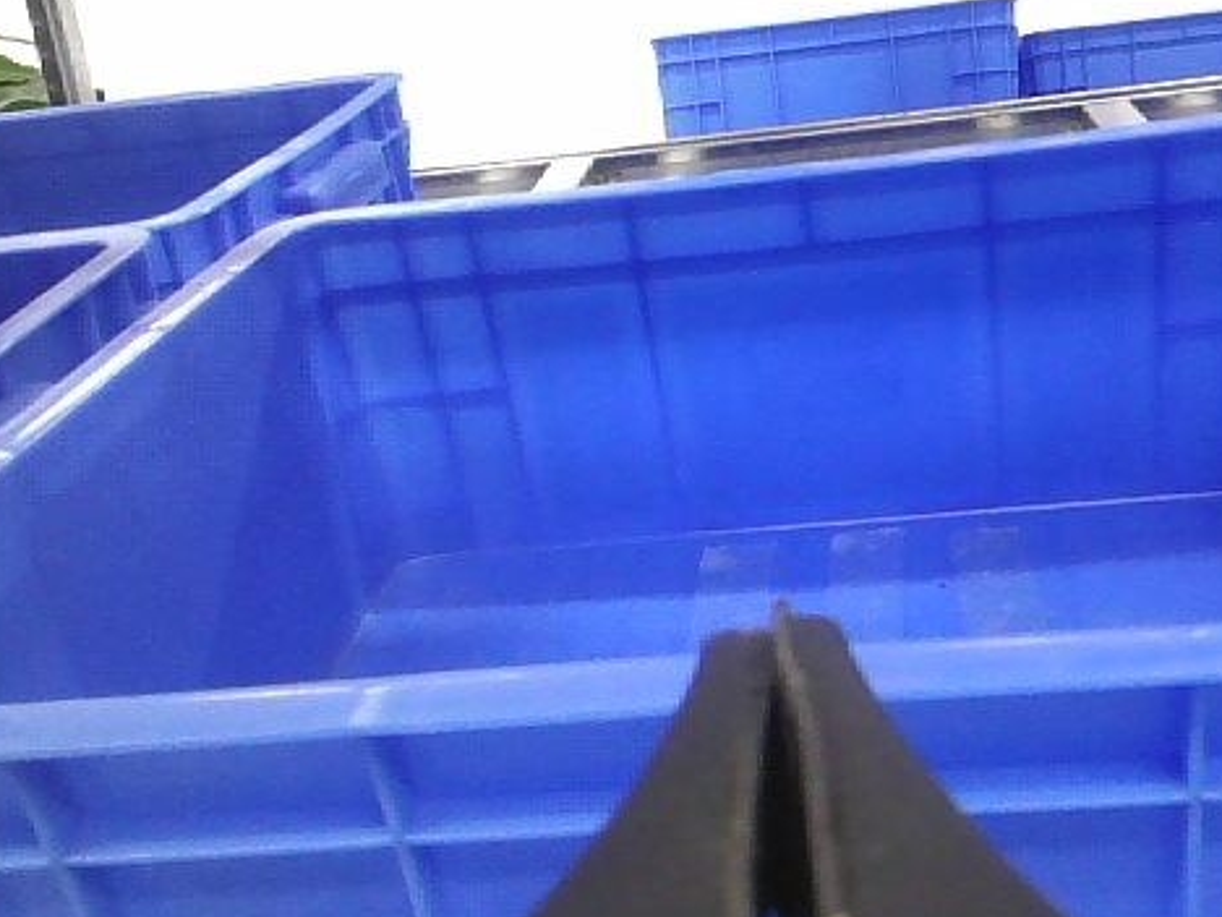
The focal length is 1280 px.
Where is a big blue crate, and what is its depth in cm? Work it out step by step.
Pixel: (946, 53)
Endpoints: (661, 89), (1014, 47)
Span in pixels = √((1014 − 661)² + (89 − 47)²) = 355 px
Actual span ≈ 42.4 cm
Depth = focal length × actual span ÷ span in pixels = 1280 × 42.4 ÷ 355 = 152.9 cm
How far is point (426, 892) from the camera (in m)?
0.24
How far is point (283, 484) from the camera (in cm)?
48.2
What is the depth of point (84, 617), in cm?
35.9
